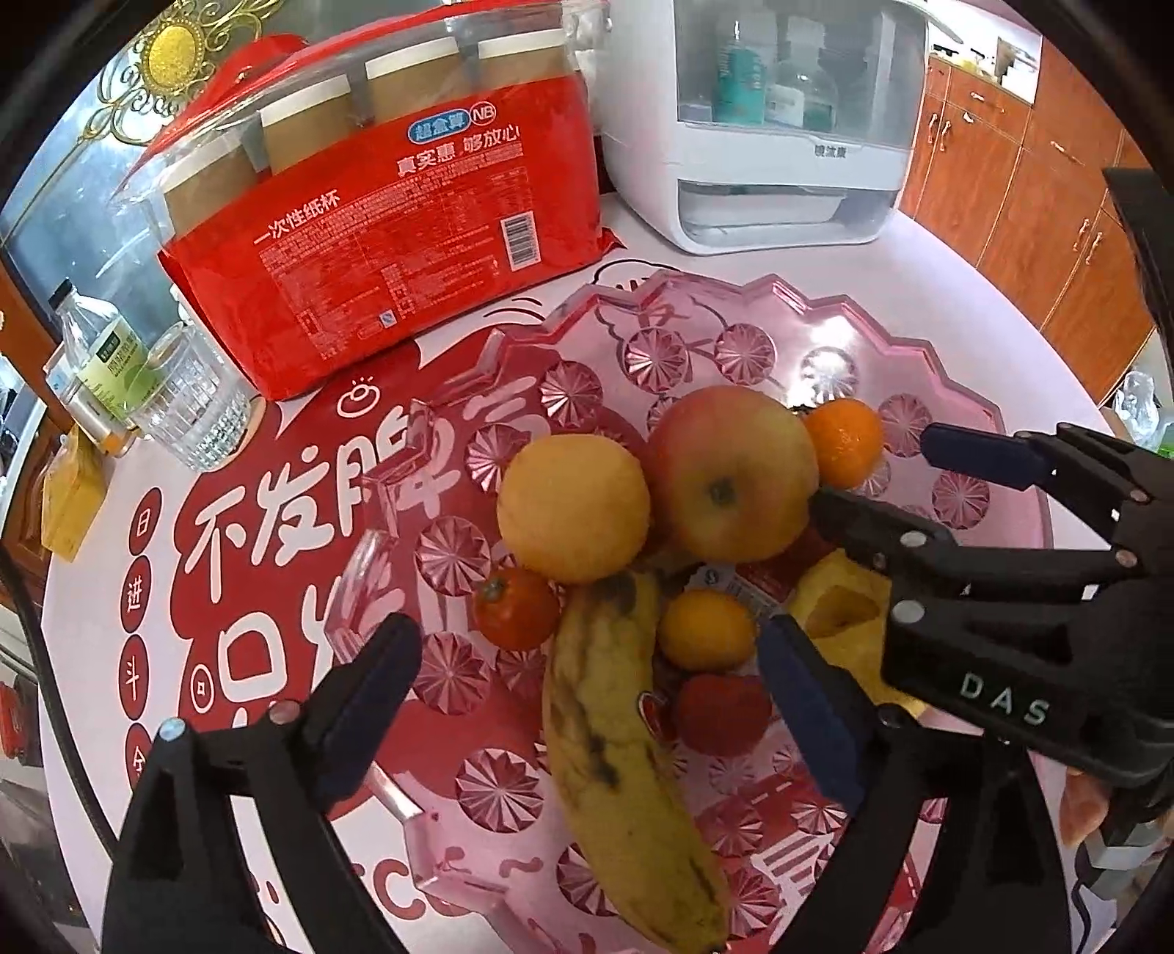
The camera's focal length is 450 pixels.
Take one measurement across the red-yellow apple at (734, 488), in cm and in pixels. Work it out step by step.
Real size ~ 6.5 cm
Edge pixels: (717, 385), (748, 563)
Size in the image = sqrt((748 - 717)**2 + (563 - 385)**2) = 181 px
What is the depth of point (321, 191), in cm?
17.1
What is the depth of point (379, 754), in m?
0.102
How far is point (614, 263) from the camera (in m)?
0.311
